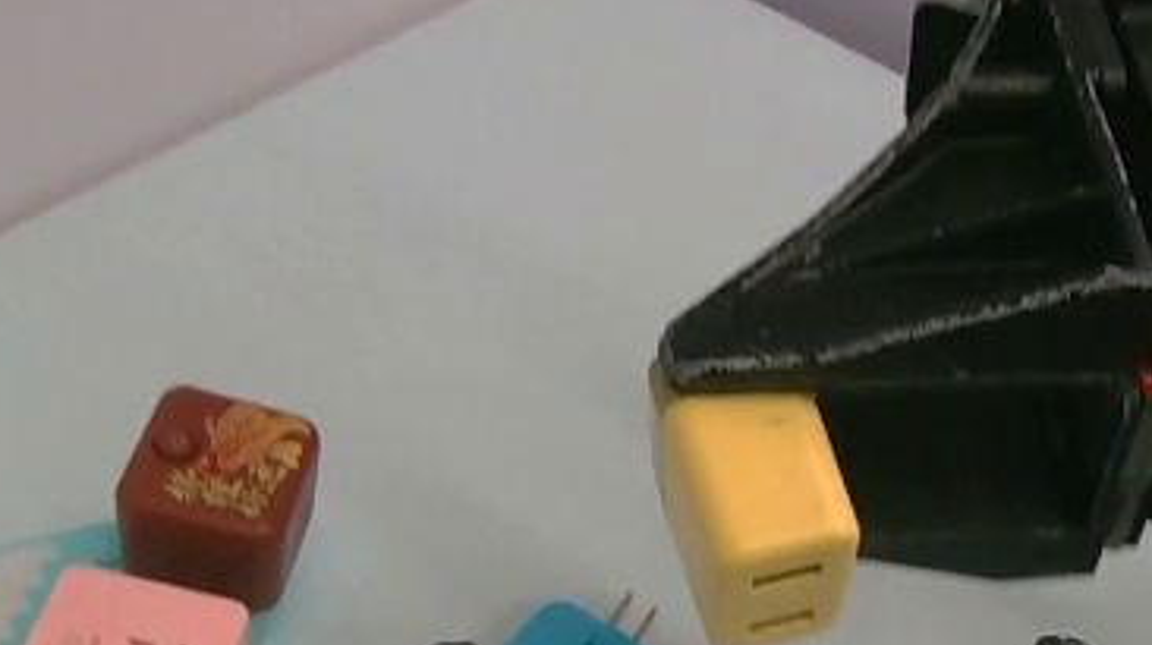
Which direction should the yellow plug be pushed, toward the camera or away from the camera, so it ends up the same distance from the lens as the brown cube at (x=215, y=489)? away from the camera
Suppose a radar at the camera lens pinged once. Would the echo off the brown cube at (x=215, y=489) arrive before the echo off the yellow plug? no
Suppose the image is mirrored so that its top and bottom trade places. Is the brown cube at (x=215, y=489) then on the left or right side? left
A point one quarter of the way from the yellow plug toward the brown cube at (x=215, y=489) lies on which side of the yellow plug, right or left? left
